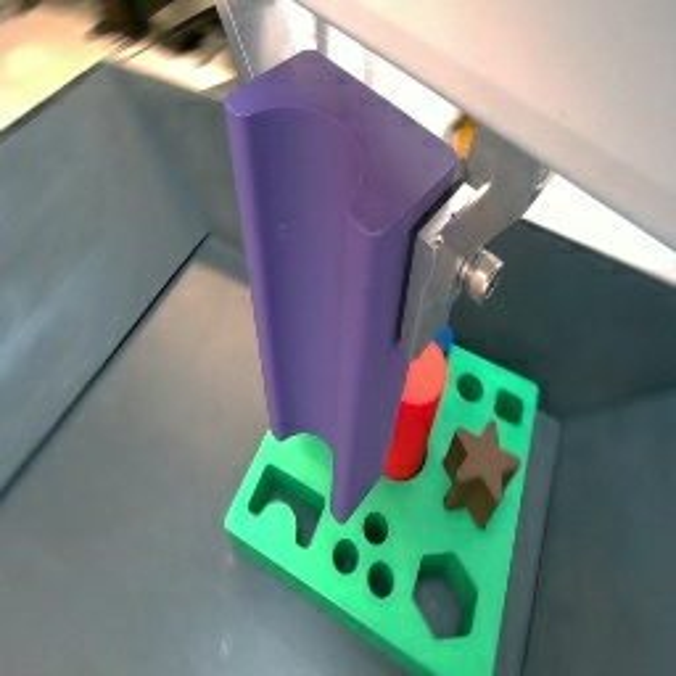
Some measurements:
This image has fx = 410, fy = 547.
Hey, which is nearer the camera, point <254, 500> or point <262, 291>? point <262, 291>
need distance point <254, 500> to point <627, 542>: approximately 0.318 metres
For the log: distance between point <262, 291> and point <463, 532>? approximately 0.275 metres
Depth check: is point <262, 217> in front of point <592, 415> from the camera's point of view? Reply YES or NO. YES
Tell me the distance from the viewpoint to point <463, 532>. approximately 0.353 metres
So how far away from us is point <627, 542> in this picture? approximately 0.338 metres
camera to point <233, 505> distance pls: approximately 0.364 metres
